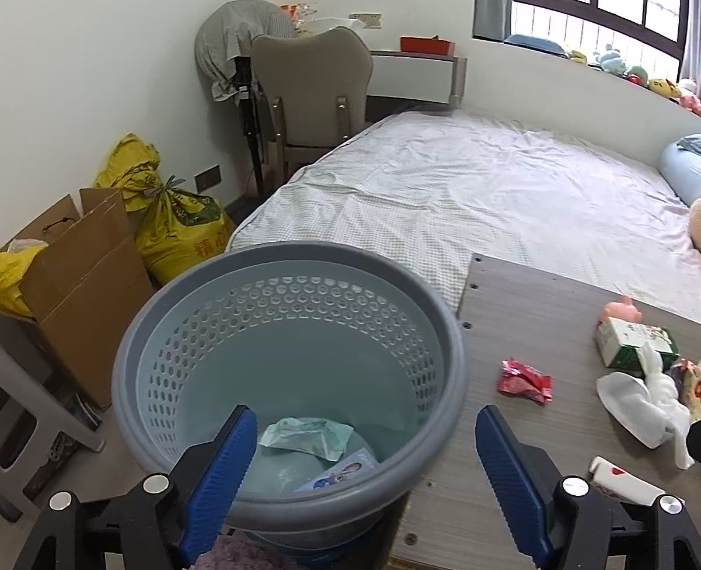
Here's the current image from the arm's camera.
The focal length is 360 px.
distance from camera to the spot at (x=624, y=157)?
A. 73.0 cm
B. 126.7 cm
B
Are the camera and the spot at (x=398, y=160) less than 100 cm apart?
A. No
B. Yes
B
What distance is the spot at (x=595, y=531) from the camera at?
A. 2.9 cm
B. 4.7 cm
B
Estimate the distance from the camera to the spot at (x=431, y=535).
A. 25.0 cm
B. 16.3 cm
B
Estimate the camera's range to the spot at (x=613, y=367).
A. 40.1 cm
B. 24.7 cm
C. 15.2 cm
B
